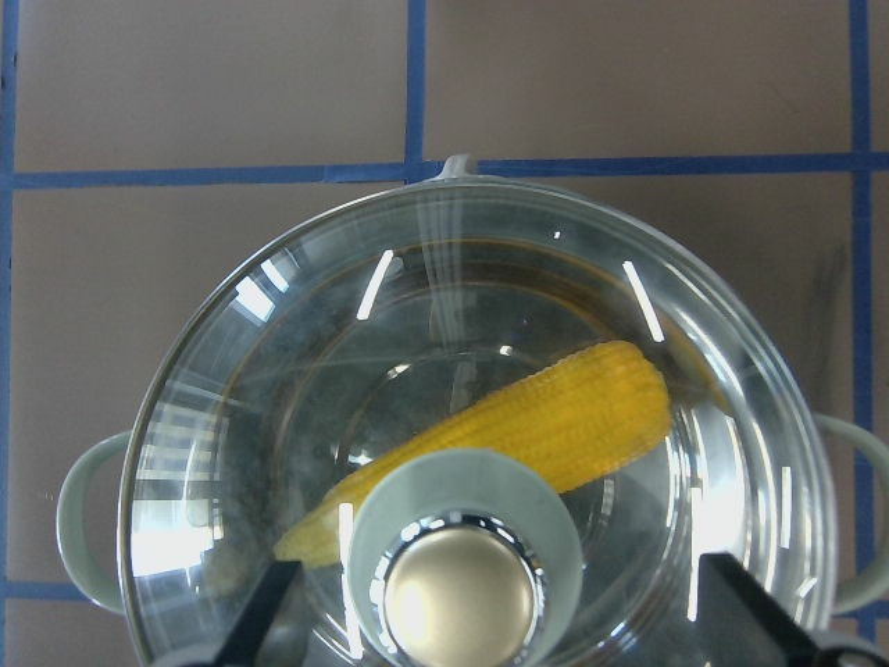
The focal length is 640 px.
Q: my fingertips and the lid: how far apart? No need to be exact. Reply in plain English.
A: Measured from the fingertips, the lid is 143 mm away.
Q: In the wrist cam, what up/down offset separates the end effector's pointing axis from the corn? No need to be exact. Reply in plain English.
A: Relative to where the jaws point in the wrist view, the corn is 18 mm up.
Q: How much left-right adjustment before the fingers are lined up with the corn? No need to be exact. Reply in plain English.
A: Taken left-right from the claw, the corn is located 44 mm to the right.
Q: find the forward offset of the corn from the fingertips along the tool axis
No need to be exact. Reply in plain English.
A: The approach depth from the fingertips to the corn is about 96 mm.
